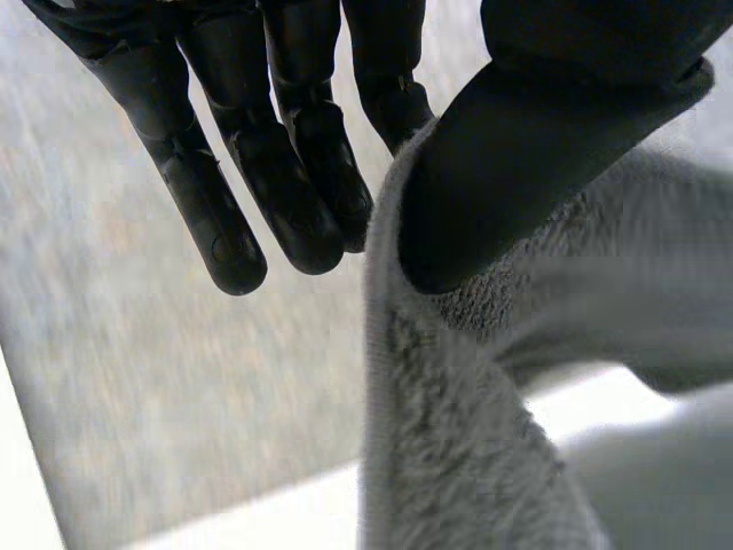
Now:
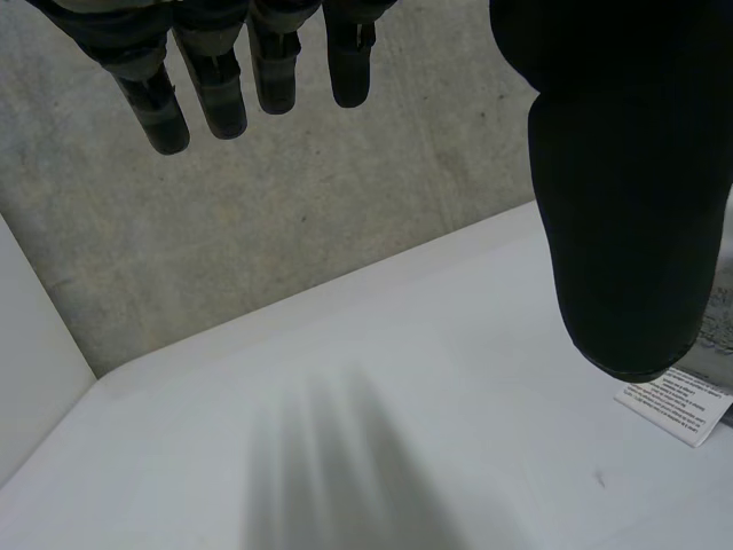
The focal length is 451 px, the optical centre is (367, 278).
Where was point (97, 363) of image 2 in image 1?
out of view
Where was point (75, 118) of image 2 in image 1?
[104, 299]
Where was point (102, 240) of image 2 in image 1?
[110, 418]
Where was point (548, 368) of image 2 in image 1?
out of view
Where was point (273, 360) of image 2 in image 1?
out of view
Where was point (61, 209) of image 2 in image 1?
[75, 386]
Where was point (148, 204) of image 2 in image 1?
[162, 383]
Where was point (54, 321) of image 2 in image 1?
[43, 509]
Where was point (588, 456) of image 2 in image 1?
out of view
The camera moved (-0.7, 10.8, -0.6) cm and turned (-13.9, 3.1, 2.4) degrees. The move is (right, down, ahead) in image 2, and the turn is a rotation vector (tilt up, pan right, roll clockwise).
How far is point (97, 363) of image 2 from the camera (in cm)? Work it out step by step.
Same point in image 1: out of view, so can't triangulate
Depth by eye ≈ 63.8 cm
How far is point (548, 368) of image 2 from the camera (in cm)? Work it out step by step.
Same point in image 1: out of view, so can't triangulate
Depth by eye ≈ 28.5 cm
